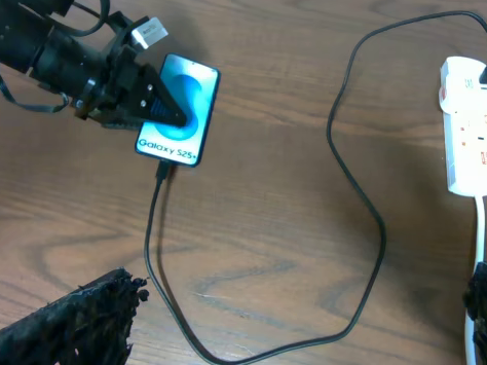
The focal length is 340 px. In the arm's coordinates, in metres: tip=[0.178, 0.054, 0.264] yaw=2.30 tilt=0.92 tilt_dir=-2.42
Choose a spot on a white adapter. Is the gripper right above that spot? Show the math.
White adapter: at (469, 99)
Spot straight below the gripper: (292, 341)
Offset right in the picture ≈ 0.214 m
Offset up in the picture ≈ 0.267 m
Picture right, in the arm's axes = (cos(yaw), sin(yaw)) = (cos(2.30), sin(2.30)) = (-0.666, 0.746)
Picture up, in the arm's axes = (-sin(yaw), cos(yaw)) = (-0.746, -0.666)
Move = offset right × picture right + offset up × picture up = 0.214 × (-0.666, 0.746) + 0.267 × (-0.746, -0.666) = (-0.342, -0.018) m
Goal = tip + move = (0.178, 0.054) + (-0.342, -0.018) = (-0.164, 0.036) m
Distance to move = √((-0.342)² + (-0.018)²) = 0.342 m
Lined up (within 0.02 m)? 0.342 ≥ 0.02, so no
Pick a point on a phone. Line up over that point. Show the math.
Phone: at (170, 143)
Spot straight below the gripper: (292, 341)
Offset right in the picture ≈ -0.154 m
Offset up in the picture ≈ 0.218 m
Picture right, in the arm's axes = (cos(yaw), sin(yaw)) = (cos(2.30), sin(2.30)) = (-0.666, 0.746)
Picture up, in the arm's axes = (-sin(yaw), cos(yaw)) = (-0.746, -0.666)
Move = offset right × picture right + offset up × picture up = -0.154 × (-0.666, 0.746) + 0.218 × (-0.746, -0.666) = (-0.060, -0.260) m
Goal = tip + move = (0.178, 0.054) + (-0.060, -0.260) = (0.118, -0.206) m
Distance to move = √((-0.060)² + (-0.260)²) = 0.267 m
Lined up already (within 0.02 m)? 0.267 ≥ 0.02, so no
